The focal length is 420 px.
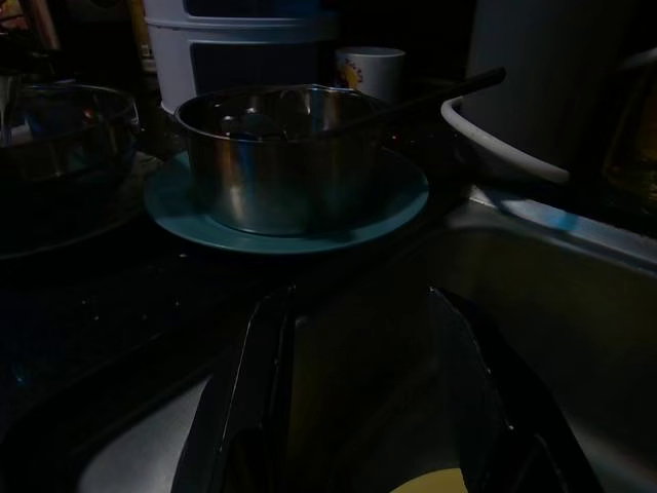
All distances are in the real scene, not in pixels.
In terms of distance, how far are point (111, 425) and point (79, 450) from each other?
14 mm

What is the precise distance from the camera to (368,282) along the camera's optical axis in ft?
0.972

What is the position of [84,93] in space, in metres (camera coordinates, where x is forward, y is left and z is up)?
(0.314, 0.185, 0.109)

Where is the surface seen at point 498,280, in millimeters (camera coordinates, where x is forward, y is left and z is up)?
(381, -155, -39)

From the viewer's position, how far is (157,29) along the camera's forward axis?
45.9 cm

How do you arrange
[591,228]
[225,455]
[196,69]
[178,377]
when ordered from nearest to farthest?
[225,455] < [178,377] < [591,228] < [196,69]

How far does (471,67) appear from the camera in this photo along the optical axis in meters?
0.388

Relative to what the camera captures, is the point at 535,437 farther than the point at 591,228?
No

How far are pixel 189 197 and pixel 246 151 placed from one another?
8.2 cm

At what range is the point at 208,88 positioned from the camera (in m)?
0.481

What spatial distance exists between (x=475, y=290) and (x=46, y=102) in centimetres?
38.9

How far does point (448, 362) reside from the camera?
94 mm

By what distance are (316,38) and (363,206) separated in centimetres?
27.4

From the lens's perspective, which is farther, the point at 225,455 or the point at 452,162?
the point at 452,162

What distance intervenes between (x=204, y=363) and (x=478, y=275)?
0.861ft

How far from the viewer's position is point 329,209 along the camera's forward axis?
10.79 inches

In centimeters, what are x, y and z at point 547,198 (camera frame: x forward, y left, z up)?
(38.1, -20.0, 3.6)

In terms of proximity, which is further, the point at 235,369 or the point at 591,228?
the point at 591,228

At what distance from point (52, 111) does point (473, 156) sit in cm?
35.8

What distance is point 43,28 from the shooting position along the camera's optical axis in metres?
0.708

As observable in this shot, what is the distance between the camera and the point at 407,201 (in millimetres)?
292

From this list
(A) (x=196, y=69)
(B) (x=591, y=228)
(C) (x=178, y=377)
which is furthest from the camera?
(A) (x=196, y=69)

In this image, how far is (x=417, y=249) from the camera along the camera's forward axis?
0.335 metres
